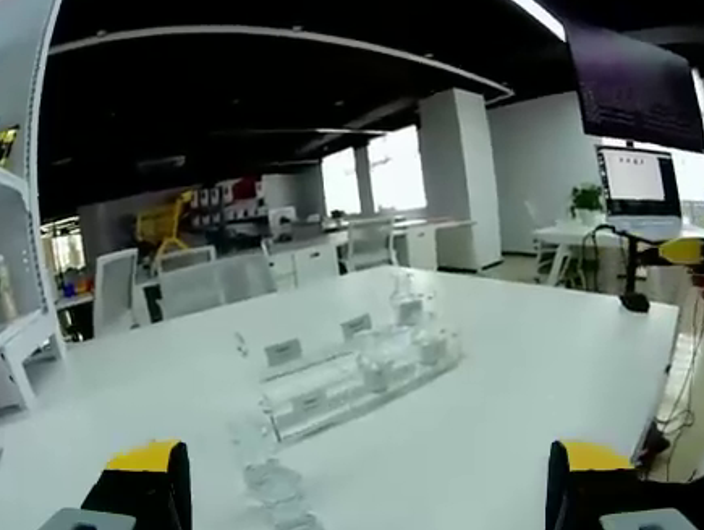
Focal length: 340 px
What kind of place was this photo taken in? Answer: It was taken in an open office or lab with a dark ceiling.
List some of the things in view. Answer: Clear containers, laptop, plant, chairs, windows, pillar
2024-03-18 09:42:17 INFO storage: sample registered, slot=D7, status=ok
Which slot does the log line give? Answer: The log line gives slot D7.
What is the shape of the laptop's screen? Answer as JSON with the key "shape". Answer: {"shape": "rectangular"}
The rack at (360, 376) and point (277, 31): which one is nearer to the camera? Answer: the rack at (360, 376)
